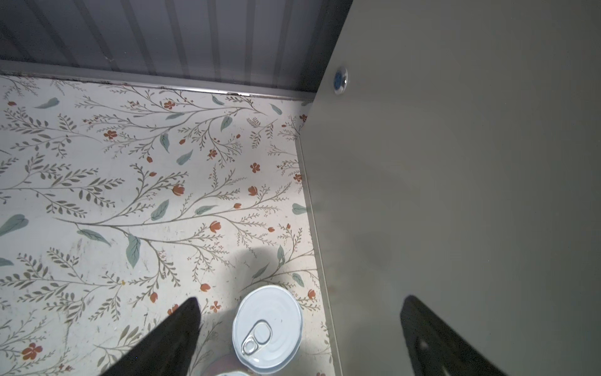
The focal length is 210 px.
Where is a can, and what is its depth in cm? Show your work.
Position in the image: (268, 320)
Edges: (233, 326), (301, 333)
Apparent size = sqrt((301 - 233)**2 + (333 - 326)**2) = 68 px
Physical size ~ 7.3 cm
Distance from the camera = focal length * physical size / apparent size = 210 * 7.3 / 68 = 22.5 cm
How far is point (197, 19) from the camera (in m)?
0.33
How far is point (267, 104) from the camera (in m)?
0.41
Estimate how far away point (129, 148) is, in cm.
31.1
